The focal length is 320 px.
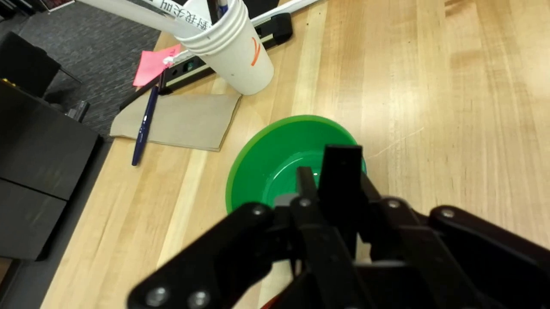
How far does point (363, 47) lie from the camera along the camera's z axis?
360mm

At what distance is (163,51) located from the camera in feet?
1.840

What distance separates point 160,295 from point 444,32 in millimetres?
350

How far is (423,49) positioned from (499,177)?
151 millimetres

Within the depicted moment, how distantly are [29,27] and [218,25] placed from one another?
25.193 feet

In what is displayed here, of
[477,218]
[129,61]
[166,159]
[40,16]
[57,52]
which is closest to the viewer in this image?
[477,218]

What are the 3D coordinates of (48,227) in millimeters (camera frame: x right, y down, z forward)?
(-1727, 559, 2405)

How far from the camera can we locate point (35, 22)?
5.999 m

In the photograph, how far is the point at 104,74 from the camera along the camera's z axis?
3719 millimetres

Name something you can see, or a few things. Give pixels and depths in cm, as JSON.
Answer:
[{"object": "green bowl", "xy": [262, 163], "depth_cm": 30.3}, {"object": "black spoon", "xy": [341, 167], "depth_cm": 14.5}]

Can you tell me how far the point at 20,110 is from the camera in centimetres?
229.5

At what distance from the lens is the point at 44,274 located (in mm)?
2351

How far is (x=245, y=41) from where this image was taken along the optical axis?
0.340 m

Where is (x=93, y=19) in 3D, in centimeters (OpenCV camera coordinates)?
(-273.3, -202.5, 473.9)

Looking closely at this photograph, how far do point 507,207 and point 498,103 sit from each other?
0.296 feet

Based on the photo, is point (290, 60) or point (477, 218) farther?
point (290, 60)

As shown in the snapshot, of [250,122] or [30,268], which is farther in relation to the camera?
[30,268]

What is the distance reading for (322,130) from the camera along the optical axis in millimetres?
277
